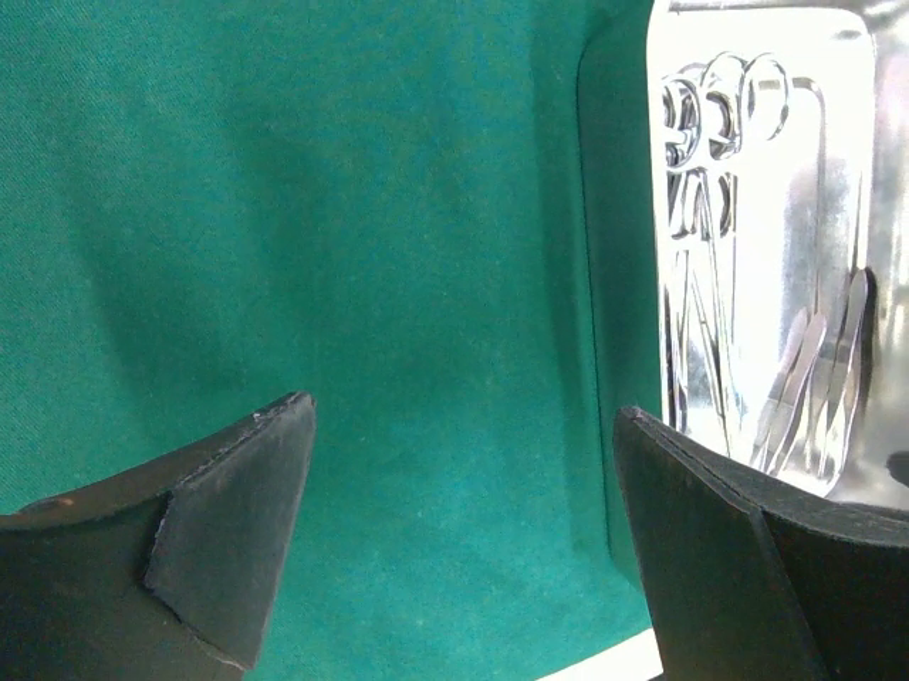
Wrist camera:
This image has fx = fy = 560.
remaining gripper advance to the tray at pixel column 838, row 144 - 13cm.
